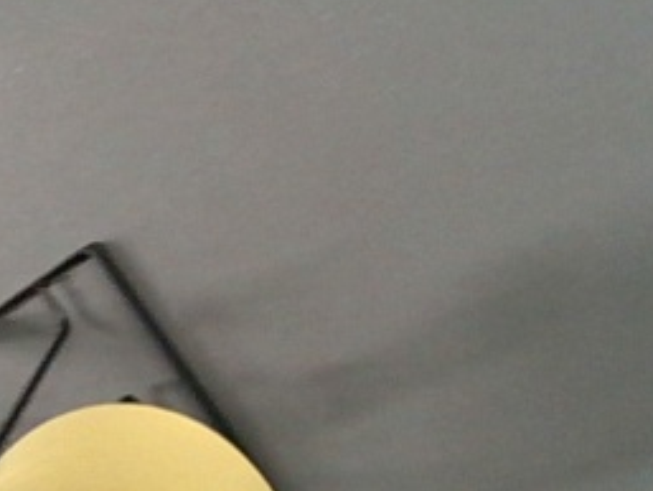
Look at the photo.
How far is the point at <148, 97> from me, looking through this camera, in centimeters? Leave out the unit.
34.8
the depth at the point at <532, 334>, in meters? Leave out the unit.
0.359
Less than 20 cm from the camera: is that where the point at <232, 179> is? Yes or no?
no
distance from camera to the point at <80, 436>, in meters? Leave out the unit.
0.177
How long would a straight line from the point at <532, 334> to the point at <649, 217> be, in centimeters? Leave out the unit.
5.4
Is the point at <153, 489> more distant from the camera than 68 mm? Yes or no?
yes
